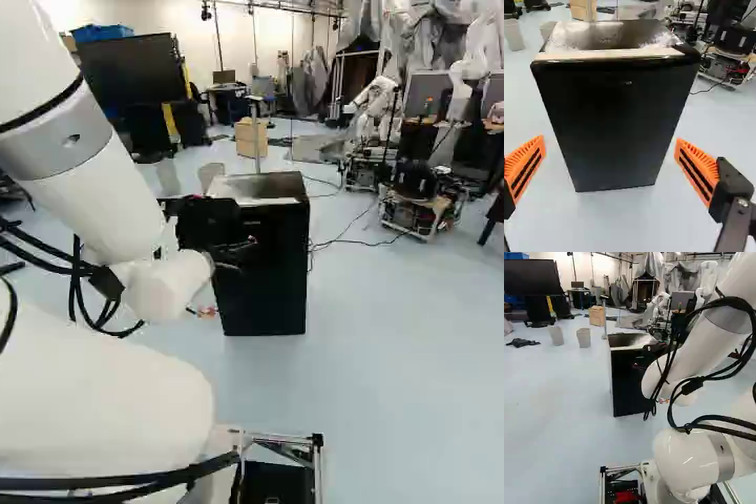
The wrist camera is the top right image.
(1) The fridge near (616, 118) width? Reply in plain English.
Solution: My estimate is 45.9 cm.
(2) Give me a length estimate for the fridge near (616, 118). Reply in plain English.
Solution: Looks like 86.2 cm.
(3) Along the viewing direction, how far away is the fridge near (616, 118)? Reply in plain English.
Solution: I'd say 57.1 cm.
